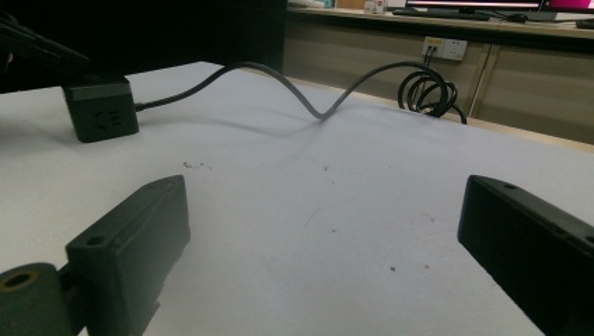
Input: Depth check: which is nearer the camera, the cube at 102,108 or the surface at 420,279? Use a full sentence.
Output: In this photo, of the cube at 102,108 and the surface at 420,279, the one closer to the camera is the surface at 420,279.
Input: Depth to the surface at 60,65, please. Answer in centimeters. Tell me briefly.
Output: The depth of the surface at 60,65 is 29.9 centimeters.
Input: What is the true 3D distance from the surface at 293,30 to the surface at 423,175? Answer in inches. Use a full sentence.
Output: Measured point to point, the surface at 293,30 and the surface at 423,175 are 65.2 inches apart.
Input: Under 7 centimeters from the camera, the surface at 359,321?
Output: No
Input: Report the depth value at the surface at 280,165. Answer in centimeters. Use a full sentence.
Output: The surface at 280,165 has a depth from the camera of 28.8 centimeters.
